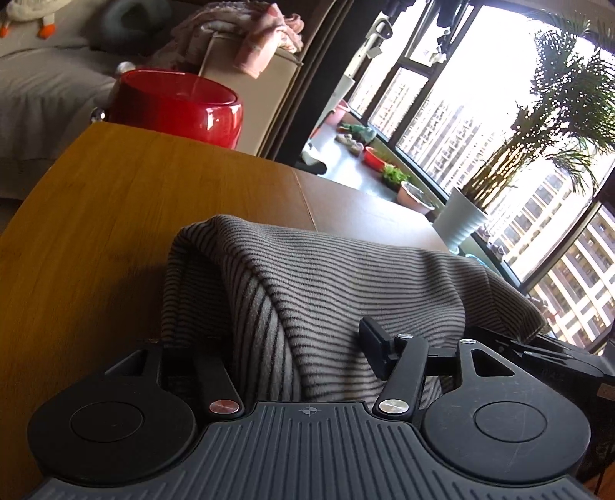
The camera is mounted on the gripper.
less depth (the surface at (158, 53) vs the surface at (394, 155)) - The surface at (158, 53).
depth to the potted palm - 165 cm.
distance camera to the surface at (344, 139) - 279 cm.
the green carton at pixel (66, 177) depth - Not found.
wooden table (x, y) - (95, 230)
